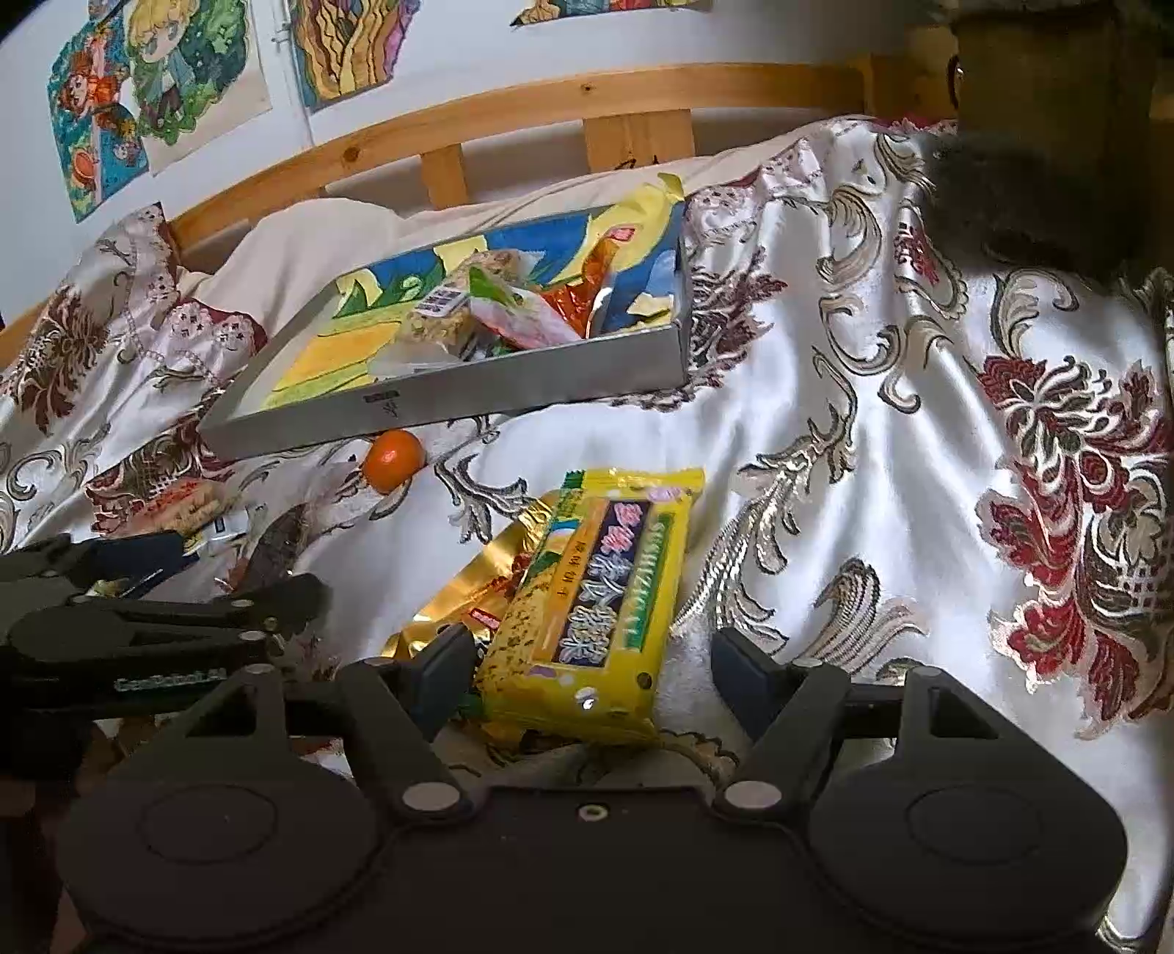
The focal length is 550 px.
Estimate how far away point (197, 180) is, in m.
0.55
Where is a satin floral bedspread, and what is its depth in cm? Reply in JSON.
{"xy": [931, 439], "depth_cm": 19.5}
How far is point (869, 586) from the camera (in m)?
0.15
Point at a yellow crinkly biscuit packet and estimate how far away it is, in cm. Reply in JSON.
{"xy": [572, 660], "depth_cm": 13.4}
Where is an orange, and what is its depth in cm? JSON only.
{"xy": [397, 455], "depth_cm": 26.5}
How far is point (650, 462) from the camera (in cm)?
21.9
